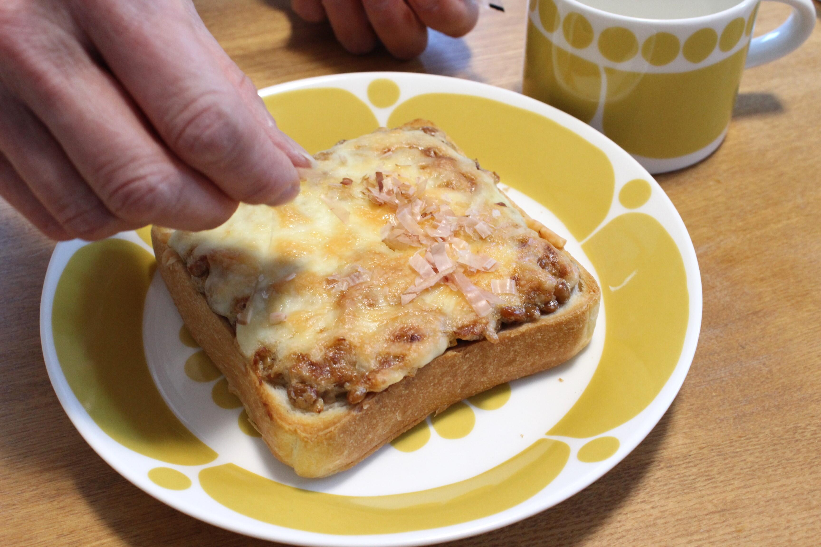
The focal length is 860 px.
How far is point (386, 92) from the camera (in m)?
0.375
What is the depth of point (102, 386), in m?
0.280
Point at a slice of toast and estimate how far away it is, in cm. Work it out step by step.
Position in the image: (391, 403)
Edges: (230, 380), (588, 341)
Size in the image = √((588 − 230)² + (380 − 341)²) = 360 px
True size ≈ 11.8 cm
Distance from the camera = focal length × true size ÷ size in the image = 860 × 11.8 ÷ 360 = 28.2 cm
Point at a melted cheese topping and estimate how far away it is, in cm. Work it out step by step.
Position in the image: (374, 266)
Edges: (209, 303), (538, 234)
Size in the image = √((538 − 209)² + (303 − 234)²) = 336 px
True size ≈ 11.0 cm
Distance from the camera = focal length × true size ÷ size in the image = 860 × 11.0 ÷ 336 = 28.2 cm
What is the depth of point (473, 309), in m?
0.278
